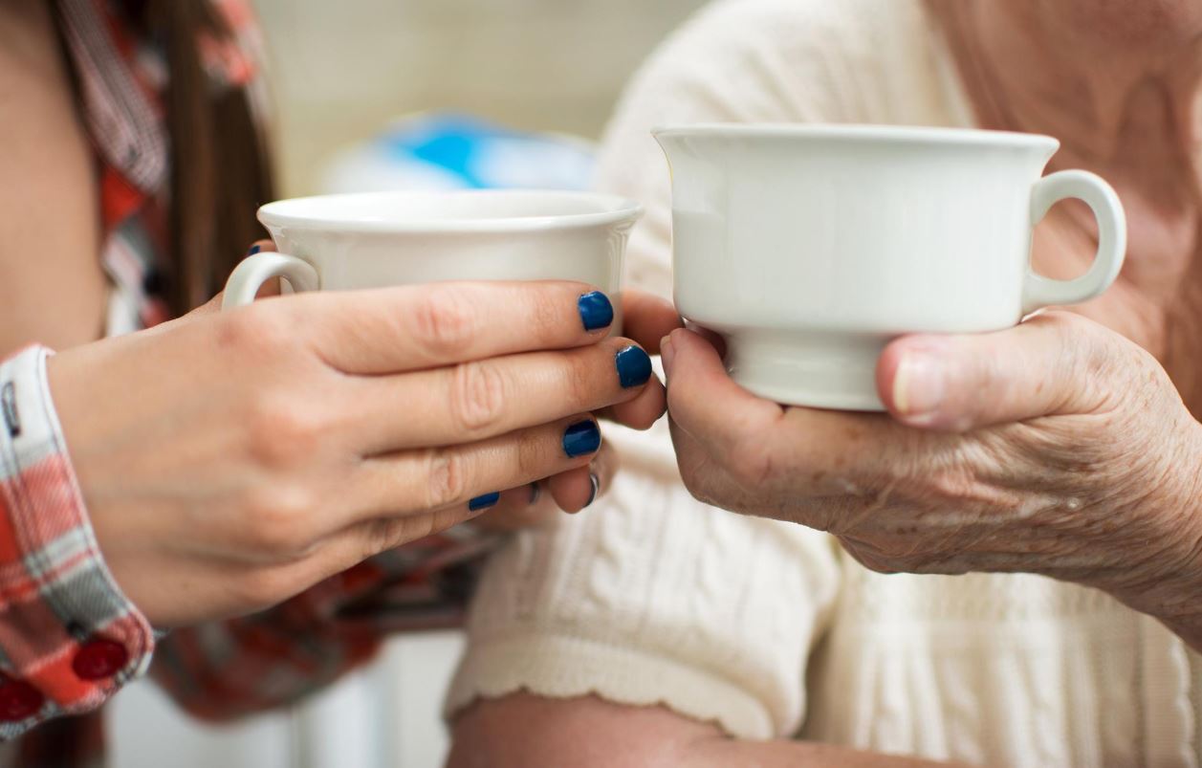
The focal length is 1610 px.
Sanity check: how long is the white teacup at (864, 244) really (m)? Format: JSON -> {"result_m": 0.110}
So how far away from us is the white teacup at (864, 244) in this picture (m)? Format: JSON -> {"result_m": 0.385}
